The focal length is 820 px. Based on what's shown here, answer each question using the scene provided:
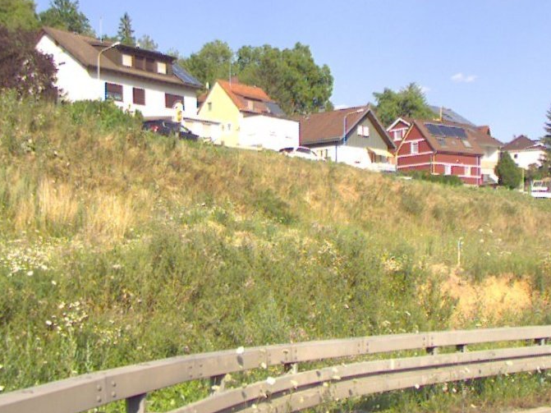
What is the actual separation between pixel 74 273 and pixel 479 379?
5397mm

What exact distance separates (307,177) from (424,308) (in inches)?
1168

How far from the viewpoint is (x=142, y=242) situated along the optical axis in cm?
1223

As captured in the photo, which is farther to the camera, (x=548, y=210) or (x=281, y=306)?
(x=548, y=210)

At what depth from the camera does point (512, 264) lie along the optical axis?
22.9m

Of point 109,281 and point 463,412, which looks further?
point 109,281

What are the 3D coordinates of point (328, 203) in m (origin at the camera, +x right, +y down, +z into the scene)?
(2.63, -0.10, 43.20)

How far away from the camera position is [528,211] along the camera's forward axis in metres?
68.5

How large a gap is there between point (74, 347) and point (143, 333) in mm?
1435

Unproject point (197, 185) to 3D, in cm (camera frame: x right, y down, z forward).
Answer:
(-334, -82, 3434)

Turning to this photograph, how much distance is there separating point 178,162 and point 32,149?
866 cm

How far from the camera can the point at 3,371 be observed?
7.19 m

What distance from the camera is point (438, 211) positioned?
5308 centimetres

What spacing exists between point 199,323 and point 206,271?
1801mm

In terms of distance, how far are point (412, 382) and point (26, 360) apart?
400cm

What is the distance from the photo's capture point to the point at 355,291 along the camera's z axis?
14621 millimetres

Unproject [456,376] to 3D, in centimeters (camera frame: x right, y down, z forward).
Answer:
(203, 186, 934)

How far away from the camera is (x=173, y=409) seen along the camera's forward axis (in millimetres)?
9183

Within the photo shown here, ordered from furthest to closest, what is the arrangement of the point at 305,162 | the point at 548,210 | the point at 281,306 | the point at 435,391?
the point at 548,210, the point at 305,162, the point at 281,306, the point at 435,391

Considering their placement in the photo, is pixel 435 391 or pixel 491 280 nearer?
pixel 435 391

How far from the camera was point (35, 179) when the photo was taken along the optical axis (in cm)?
2442

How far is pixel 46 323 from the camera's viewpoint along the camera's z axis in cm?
981

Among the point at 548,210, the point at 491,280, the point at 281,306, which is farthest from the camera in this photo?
the point at 548,210
